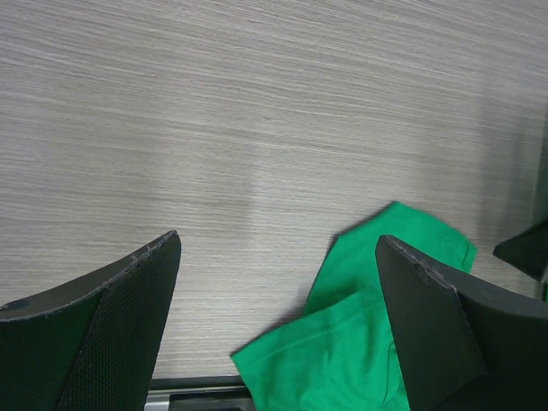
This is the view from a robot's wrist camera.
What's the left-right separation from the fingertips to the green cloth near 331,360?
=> Right by 4.1cm
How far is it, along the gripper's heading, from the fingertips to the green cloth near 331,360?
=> 0.7cm
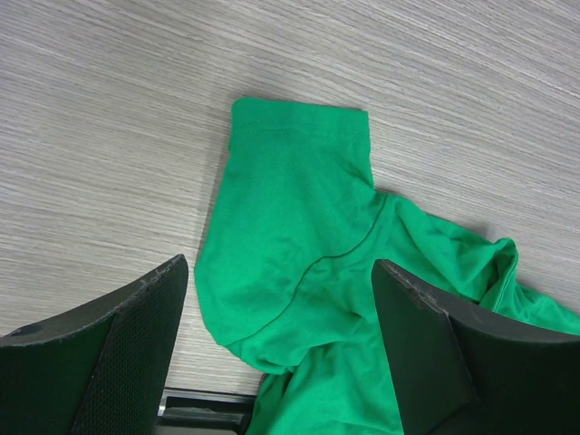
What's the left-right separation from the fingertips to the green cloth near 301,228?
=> Right by 1.2cm
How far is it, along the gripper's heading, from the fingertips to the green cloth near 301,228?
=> 8.0cm
